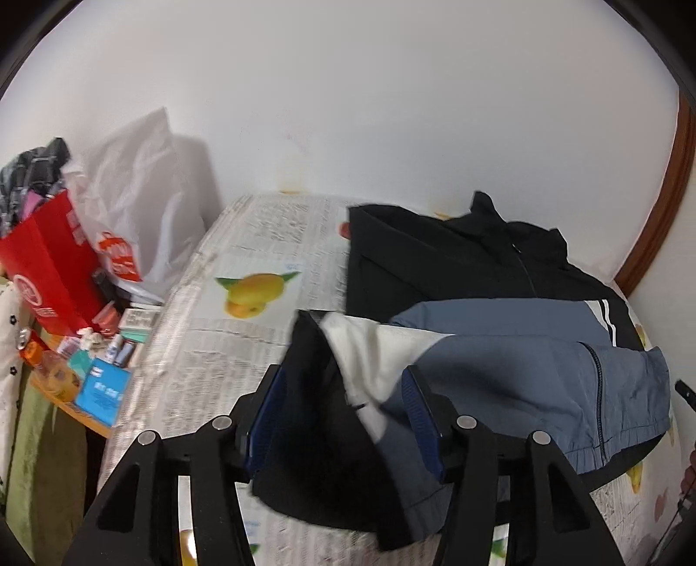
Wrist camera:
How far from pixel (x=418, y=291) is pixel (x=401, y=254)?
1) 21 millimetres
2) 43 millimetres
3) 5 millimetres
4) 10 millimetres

2)

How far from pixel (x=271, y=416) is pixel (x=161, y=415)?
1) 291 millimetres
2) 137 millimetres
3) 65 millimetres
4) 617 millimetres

2)

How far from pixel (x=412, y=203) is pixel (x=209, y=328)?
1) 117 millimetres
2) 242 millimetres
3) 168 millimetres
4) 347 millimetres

4)

